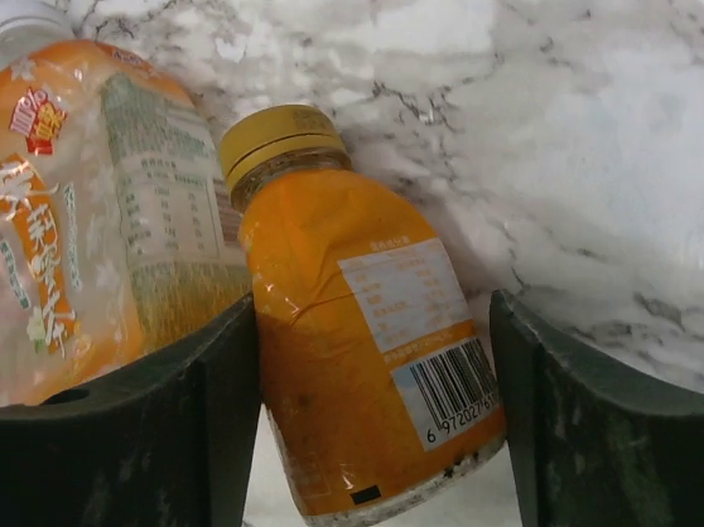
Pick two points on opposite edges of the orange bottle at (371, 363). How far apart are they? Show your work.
Real size ≈ 11.5 cm
Edges: (295, 106), (413, 504)
Apparent size = √((413 - 295)² + (504 - 106)²) = 415 px
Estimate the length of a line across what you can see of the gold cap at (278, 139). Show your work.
Real size ≈ 3.5 cm
Edges: (221, 159), (330, 122)
Apparent size = √((330 - 221)² + (159 - 122)²) = 115 px
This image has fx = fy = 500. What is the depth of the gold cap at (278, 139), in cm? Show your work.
Depth = focal length × real size / apparent size = 500 × 3.5 / 115 = 15.2 cm
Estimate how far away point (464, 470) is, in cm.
11.4
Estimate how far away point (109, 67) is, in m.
0.16
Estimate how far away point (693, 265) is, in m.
0.14
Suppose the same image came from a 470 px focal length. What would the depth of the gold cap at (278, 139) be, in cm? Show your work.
Depth = focal length × real size / apparent size = 470 × 3.5 / 115 = 14.3 cm
